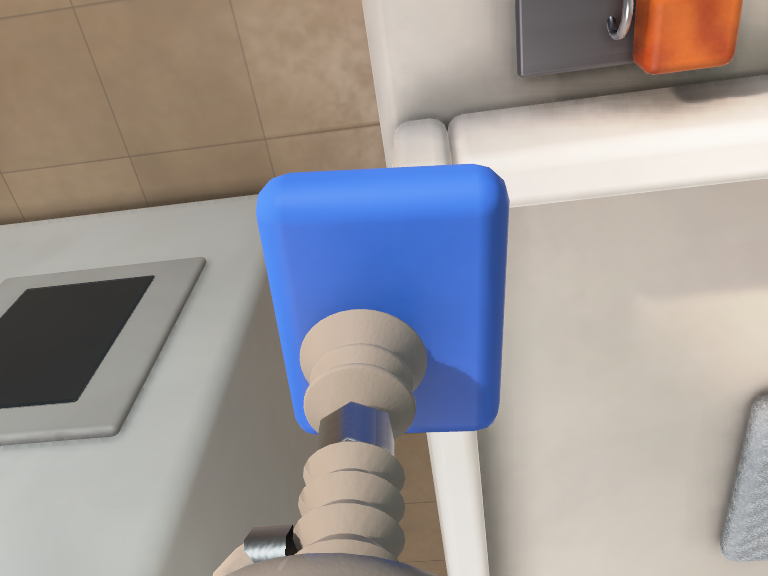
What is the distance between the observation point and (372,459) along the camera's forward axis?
3.78 inches

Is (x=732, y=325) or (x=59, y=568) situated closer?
(x=732, y=325)

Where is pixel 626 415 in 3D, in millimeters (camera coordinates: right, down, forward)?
(238, 125, 624)

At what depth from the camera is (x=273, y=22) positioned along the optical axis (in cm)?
129.4

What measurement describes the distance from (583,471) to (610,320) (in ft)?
0.65

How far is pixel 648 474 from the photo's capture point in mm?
669

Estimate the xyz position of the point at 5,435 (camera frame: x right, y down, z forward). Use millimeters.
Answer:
(-514, 200, 864)

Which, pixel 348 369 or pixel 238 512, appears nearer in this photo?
pixel 348 369

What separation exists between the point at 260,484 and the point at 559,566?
1.634 feet

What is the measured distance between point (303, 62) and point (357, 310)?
1319 millimetres

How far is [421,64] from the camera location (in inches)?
17.62

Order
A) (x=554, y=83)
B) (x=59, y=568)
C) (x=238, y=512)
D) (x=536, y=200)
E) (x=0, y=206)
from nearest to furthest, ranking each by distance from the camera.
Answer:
1. (x=536, y=200)
2. (x=554, y=83)
3. (x=59, y=568)
4. (x=238, y=512)
5. (x=0, y=206)

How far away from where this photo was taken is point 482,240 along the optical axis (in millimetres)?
109

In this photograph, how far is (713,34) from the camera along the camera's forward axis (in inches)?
14.86

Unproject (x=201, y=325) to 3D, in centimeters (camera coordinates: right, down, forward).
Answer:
(-30.1, 6.2, 104.8)

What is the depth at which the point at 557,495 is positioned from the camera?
0.69 m

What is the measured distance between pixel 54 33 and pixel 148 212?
0.41 meters

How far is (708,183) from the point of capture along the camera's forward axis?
39.8 cm

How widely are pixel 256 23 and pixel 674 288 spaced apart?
105.7 cm

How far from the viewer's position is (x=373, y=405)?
0.357 ft

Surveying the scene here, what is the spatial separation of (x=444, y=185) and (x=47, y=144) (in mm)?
1588

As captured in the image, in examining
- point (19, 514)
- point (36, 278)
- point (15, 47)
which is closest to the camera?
point (19, 514)

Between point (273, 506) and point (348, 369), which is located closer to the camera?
point (348, 369)
